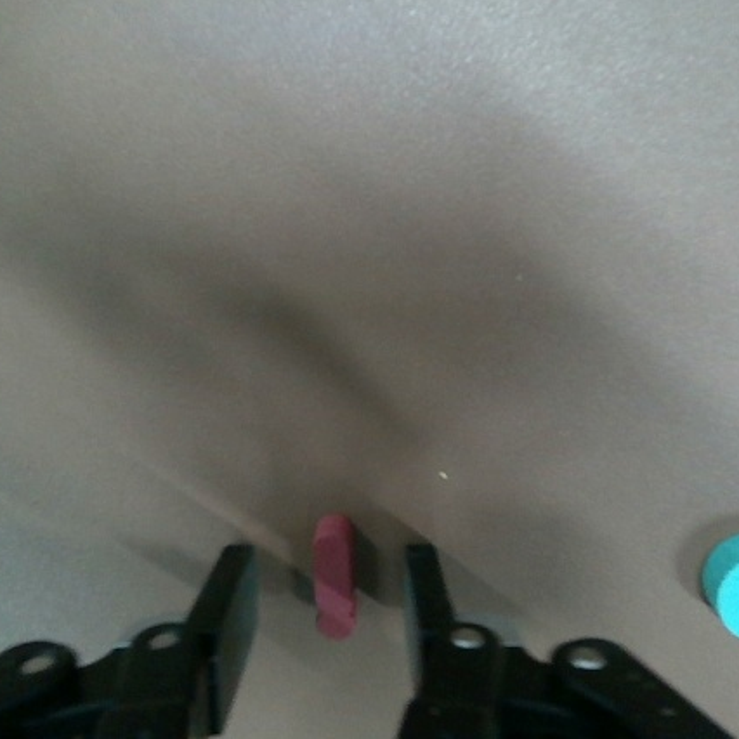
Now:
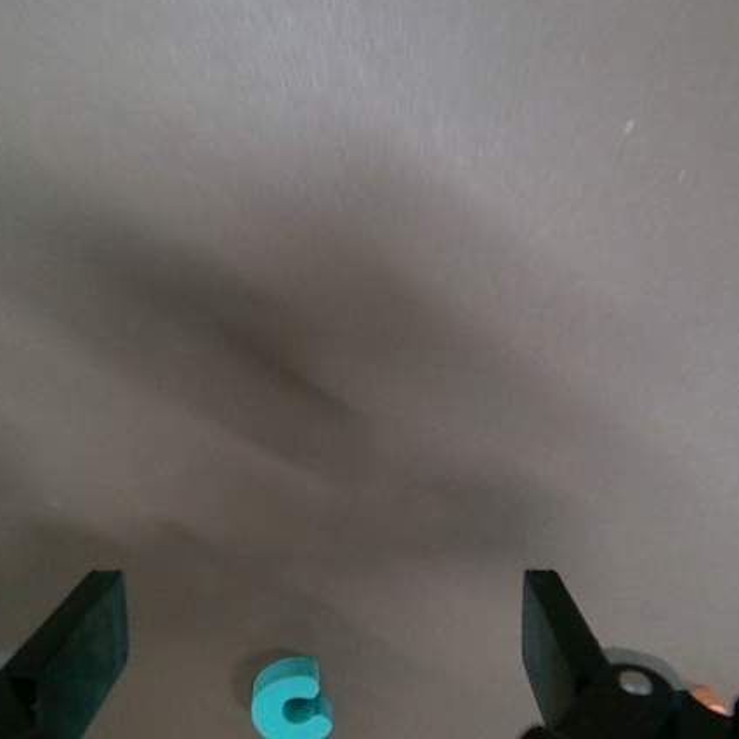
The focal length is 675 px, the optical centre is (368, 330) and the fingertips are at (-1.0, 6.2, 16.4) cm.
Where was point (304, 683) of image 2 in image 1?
out of view
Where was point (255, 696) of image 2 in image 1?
[716, 574]
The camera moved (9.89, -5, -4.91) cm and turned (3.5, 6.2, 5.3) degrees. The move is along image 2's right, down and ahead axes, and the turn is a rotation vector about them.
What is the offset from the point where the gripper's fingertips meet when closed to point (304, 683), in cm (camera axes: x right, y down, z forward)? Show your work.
Match in image 1: out of view, so can't triangulate
Estimated depth ~ 19.3 cm
Right of the camera = (x - centre x) * depth / focal length = (304 - 368) * 19.3 / 675 = -1.8 cm
Down from the camera = (y - centre y) * depth / focal length = (683 - 330) * 19.3 / 675 = 10.1 cm
From the fingertips = (right, down, depth) - fingertips = (-1.8, 10.1, 19.3) - (-1.0, 6.2, 16.4) = (-0.8, 3.9, 2.9) cm
Would closing now pinch that exact spot? no
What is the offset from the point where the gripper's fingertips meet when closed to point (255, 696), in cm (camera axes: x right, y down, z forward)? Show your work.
Match in image 1: (716, 574)
Lens distortion: small
With the camera's turn undone = (716, 574) rotated by (-3.5, -6.2, -5.3) degrees = (657, 579)
Shift in x = 657 - 255 = 402 px
Pixels from centre = 657 - 368 = 289 px
Depth = (focal length * move right - pixels from centre * move ahead) / shift = (675 * 9.89 - 289 * (-4.91)) / 402 = (6675.75 - (-1418.99)) / 402 = 8094.74 / 402 = 20.1 cm
Right of the camera = (x - centre x) * depth / focal length = (255 - 368) * 20.1 / 675 = -3.4 cm
Down from the camera = (y - centre y) * depth / focal length = (696 - 330) * 20.1 / 675 = 10.9 cm
From the fingertips = (right, down, depth) - fingertips = (-3.4, 10.9, 20.1) - (-1.0, 6.2, 16.4) = (-2.4, 4.7, 3.7) cm
Would closing now pinch that exact spot? no
